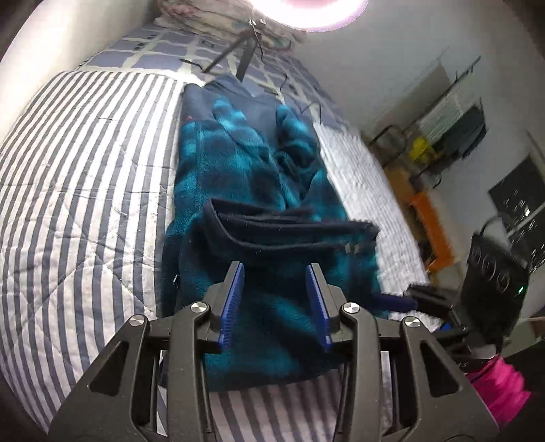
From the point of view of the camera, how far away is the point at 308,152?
302mm

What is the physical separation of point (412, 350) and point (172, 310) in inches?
7.15

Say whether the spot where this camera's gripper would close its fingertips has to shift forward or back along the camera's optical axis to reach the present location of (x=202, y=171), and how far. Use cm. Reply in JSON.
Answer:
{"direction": "forward", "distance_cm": 8.3}

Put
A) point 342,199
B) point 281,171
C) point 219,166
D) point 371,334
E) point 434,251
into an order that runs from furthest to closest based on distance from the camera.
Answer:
point 434,251 → point 342,199 → point 281,171 → point 219,166 → point 371,334

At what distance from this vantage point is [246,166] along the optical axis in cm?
23.2

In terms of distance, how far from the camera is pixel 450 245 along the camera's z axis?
1.268 m

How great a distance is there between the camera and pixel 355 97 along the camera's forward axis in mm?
1609

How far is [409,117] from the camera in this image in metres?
1.850

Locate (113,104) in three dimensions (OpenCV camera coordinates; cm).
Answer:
(-27.9, -19.4, 23.9)

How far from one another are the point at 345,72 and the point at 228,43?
1165 millimetres

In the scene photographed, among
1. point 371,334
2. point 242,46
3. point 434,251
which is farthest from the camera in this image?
point 434,251

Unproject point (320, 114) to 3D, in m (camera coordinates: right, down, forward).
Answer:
(0.163, -0.365, 0.668)

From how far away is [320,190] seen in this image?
28.9 cm

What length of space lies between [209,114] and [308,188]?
0.598ft

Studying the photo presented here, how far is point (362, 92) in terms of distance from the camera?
1.563m

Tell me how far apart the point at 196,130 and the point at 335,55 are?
160.3 cm

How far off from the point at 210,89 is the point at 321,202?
0.300m

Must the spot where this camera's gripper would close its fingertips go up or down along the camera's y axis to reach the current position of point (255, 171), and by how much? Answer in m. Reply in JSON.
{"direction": "up", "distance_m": 0.086}

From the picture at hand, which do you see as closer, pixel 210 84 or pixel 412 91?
pixel 210 84

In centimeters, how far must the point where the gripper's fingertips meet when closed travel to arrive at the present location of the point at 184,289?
6.9

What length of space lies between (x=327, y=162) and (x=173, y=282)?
42.2 centimetres

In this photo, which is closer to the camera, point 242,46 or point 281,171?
point 281,171

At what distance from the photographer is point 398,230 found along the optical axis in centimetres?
49.8

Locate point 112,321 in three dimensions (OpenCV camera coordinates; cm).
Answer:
(-15.1, 9.8, 13.1)

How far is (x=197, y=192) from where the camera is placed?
0.201 metres

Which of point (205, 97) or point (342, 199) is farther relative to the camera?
point (342, 199)

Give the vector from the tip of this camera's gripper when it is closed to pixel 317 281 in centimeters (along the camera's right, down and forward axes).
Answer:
(2.1, -0.4, -3.6)
